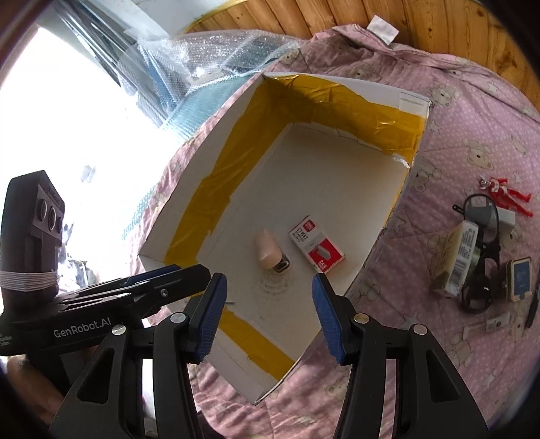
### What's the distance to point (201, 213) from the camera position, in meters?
0.288 meters.

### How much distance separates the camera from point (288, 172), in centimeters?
30.9 centimeters.

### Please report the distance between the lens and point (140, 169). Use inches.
24.8 inches.

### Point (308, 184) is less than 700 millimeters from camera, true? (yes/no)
Yes.

